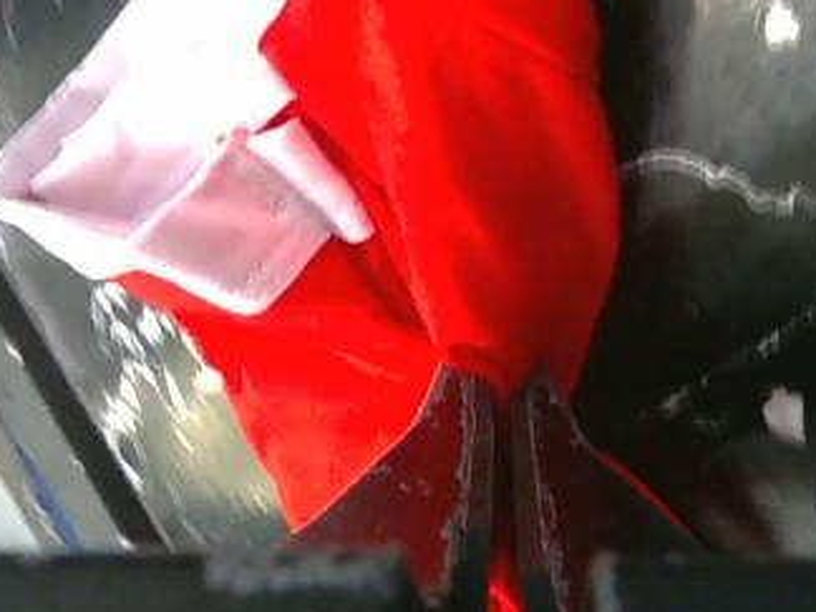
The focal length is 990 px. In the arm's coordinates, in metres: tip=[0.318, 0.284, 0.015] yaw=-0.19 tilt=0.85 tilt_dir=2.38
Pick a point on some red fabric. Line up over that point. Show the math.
Red fabric: at (434, 41)
Going straight down, the gripper lands at: (536, 363)
Error right in the image ≈ 0.003 m
Error up in the image ≈ 0.055 m
Image right, in the arm's axes = (cos(yaw), sin(yaw)) = (cos(-0.19), sin(-0.19)) = (0.982, -0.189)
Image up, in the arm's axes = (-sin(yaw), cos(yaw)) = (0.189, 0.982)
Move = error right · image right + error up · image up = 0.003 · (0.982, -0.189) + 0.055 · (0.189, 0.982) = (0.013, 0.053) m
Goal = tip + move = (0.318, 0.284) + (0.013, 0.053) = (0.331, 0.337) m
Length of the move = √(0.013² + 0.053²) = 0.055 m
Lined up before the move (within 0.02 m)? 0.055 ≥ 0.02, so no
